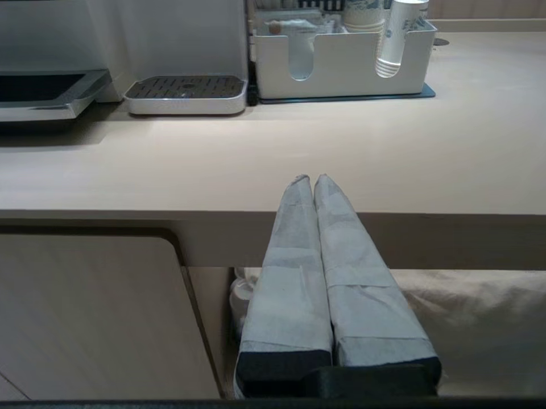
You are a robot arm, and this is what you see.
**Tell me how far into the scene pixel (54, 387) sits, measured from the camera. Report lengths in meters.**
0.718 meters

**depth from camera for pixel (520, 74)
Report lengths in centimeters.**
68.0 centimeters

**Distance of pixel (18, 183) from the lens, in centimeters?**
45.7 centimeters

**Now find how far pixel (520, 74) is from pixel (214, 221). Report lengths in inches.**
25.3 inches

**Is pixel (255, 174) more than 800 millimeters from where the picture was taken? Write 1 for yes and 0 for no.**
0

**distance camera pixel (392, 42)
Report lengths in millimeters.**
571 millimeters

